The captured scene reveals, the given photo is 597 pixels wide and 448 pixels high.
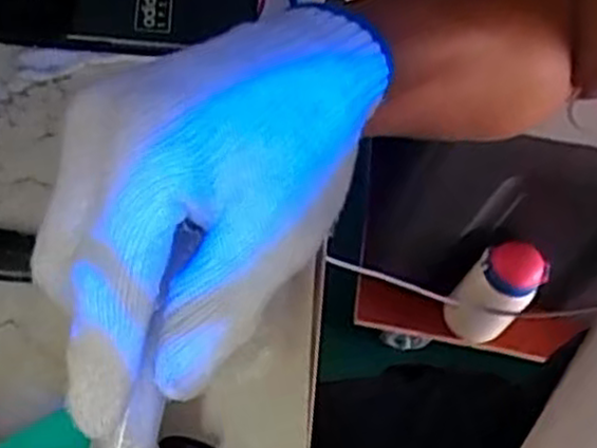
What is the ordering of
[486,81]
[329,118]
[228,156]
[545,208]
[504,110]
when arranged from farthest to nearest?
[545,208]
[504,110]
[486,81]
[329,118]
[228,156]

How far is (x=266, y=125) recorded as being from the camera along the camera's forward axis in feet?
0.786

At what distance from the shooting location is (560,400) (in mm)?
359

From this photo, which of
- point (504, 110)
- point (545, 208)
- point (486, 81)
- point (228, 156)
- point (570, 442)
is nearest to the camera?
point (228, 156)

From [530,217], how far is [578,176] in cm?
7.8

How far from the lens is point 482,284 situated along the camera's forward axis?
1.046 m

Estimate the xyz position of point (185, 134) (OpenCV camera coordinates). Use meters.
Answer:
(-0.033, -0.026, 0.226)

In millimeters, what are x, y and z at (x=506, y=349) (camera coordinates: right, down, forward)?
(284, 175, 1156)

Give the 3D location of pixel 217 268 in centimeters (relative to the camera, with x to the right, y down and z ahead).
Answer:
(-2.5, 1.4, 24.0)

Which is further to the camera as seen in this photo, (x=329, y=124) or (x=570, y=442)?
(x=570, y=442)

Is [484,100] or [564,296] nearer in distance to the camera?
[484,100]

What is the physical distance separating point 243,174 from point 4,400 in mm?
193

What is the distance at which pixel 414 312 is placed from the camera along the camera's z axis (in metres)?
1.120

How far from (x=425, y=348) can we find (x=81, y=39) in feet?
2.789

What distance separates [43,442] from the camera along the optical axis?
0.303m

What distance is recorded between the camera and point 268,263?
0.798 ft

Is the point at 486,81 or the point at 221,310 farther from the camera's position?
the point at 486,81

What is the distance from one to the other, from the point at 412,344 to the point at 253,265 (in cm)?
99.6

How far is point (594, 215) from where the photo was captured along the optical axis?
3.301 ft

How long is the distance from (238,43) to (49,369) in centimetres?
19.3

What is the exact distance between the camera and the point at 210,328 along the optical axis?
0.241 meters

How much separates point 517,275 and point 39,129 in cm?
73.9

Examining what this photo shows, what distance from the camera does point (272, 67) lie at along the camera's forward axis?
0.253 meters
